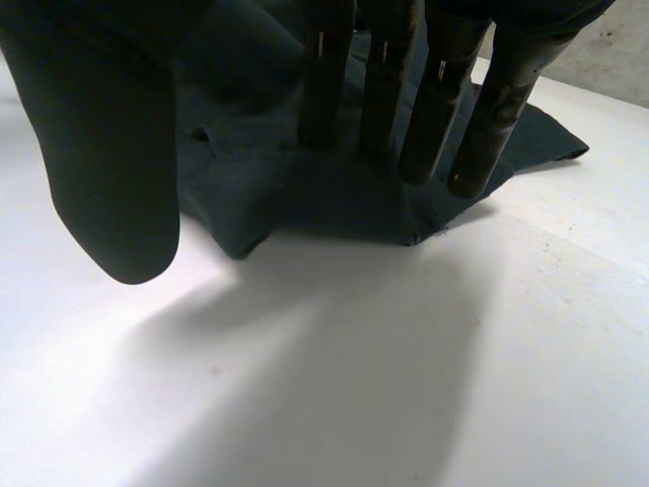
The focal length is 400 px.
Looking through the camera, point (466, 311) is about 16.3 centimetres away.
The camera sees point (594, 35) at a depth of 59.2 centimetres.
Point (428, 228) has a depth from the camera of 20.1 centimetres.
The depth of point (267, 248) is 17.7 centimetres.
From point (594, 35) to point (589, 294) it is 60.1 centimetres.
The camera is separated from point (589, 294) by 18.1 centimetres.
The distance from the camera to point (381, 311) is 15.8 centimetres.
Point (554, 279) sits 18.5 centimetres from the camera.
